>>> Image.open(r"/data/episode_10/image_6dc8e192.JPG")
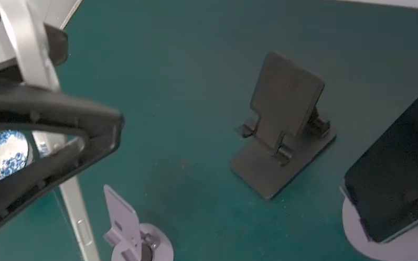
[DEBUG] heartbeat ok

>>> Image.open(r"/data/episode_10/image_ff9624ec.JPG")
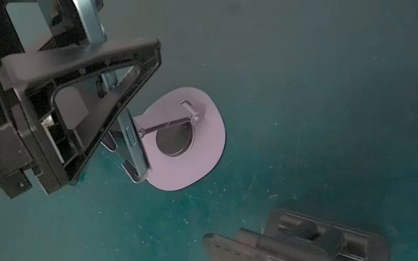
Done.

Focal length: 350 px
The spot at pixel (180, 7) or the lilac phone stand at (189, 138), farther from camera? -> the spot at pixel (180, 7)
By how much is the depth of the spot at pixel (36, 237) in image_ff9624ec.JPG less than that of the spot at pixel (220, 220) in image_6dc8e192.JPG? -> 0.116 meters
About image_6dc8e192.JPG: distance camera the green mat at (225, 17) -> approximately 0.629 meters
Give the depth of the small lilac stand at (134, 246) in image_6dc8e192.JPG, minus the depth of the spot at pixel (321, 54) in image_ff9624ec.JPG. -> 0.093 meters
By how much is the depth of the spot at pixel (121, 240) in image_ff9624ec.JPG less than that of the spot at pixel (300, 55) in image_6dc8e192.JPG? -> 0.250 meters
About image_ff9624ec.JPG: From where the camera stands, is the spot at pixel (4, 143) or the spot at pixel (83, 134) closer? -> the spot at pixel (4, 143)
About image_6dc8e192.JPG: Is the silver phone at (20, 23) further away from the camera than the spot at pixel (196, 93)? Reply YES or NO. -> NO
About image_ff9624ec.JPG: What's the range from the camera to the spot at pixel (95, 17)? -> approximately 0.154 meters
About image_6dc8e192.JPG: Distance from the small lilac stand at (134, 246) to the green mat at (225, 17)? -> approximately 0.396 meters
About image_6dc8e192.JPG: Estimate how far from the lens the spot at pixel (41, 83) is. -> approximately 0.100 meters
